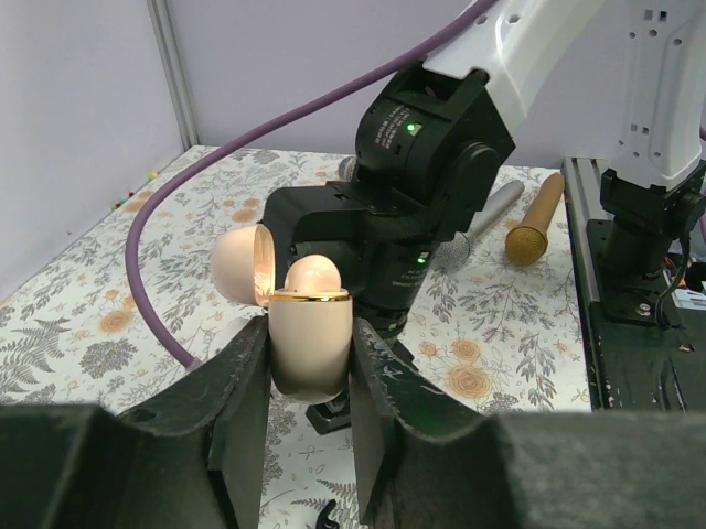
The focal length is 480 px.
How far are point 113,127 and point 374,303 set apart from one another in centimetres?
68.8

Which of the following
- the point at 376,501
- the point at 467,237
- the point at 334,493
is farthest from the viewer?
the point at 467,237

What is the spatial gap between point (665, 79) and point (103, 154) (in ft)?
2.522

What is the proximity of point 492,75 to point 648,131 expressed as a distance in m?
0.273

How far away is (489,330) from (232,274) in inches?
17.83

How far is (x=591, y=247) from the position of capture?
2.052ft

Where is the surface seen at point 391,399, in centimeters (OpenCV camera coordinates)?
(0.7, 2.4, 8.5)

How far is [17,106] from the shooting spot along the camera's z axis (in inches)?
23.78

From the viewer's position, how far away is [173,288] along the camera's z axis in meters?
0.601

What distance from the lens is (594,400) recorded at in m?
0.471

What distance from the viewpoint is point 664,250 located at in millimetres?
547

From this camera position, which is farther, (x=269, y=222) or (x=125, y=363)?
(x=125, y=363)

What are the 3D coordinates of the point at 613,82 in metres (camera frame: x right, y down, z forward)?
(0.405, -0.285, 0.772)

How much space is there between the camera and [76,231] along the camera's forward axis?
73.1cm

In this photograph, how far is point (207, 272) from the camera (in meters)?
0.627

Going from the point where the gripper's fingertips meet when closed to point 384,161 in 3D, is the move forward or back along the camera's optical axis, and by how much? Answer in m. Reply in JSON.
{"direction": "forward", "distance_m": 0.135}

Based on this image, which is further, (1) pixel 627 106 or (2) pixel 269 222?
(1) pixel 627 106

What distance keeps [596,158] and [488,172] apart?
67.8cm

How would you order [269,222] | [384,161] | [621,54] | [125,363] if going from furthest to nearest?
[621,54] > [125,363] > [384,161] > [269,222]

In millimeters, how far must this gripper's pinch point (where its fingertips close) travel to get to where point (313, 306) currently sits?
34

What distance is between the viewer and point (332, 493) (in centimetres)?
38.5

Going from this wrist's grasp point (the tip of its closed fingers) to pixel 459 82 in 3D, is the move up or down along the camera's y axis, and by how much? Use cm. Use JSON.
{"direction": "up", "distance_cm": 12.2}

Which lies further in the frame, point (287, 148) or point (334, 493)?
point (287, 148)

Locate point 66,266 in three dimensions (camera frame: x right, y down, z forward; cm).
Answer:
(-41.4, 0.2, 65.1)

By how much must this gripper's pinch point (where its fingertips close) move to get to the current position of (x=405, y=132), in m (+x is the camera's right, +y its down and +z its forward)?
(0.043, -0.095, 0.123)

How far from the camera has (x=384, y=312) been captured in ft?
1.032

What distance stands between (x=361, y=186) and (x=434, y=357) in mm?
258
